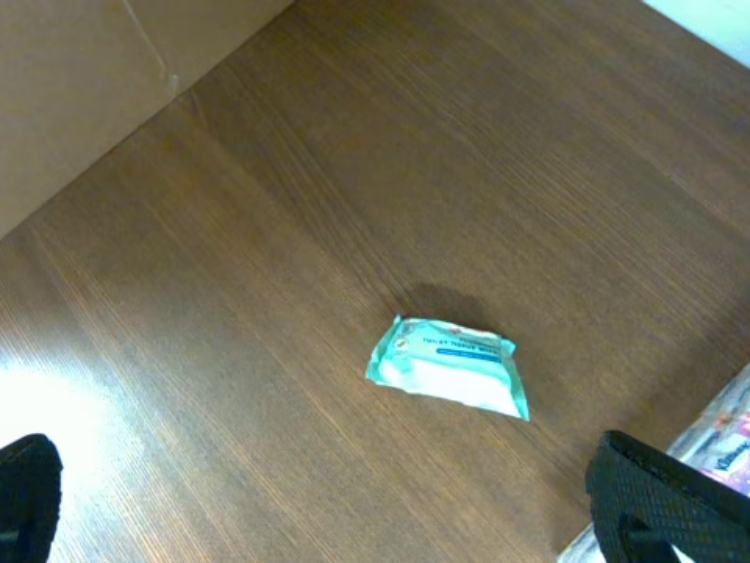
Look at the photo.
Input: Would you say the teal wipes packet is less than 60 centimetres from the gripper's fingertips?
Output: Yes
